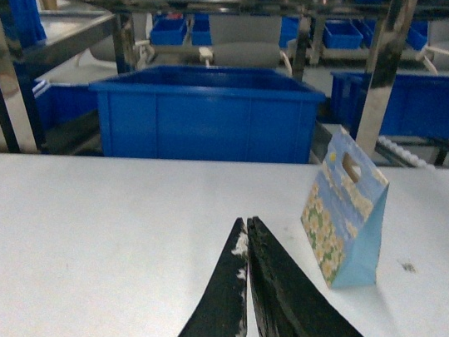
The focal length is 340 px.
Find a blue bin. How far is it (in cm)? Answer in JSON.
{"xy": [152, 110], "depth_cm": 67.9}
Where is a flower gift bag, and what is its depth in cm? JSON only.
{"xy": [344, 209], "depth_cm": 37.6}
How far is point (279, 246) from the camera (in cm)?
8.4
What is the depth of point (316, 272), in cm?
41.0
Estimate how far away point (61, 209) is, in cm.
51.5
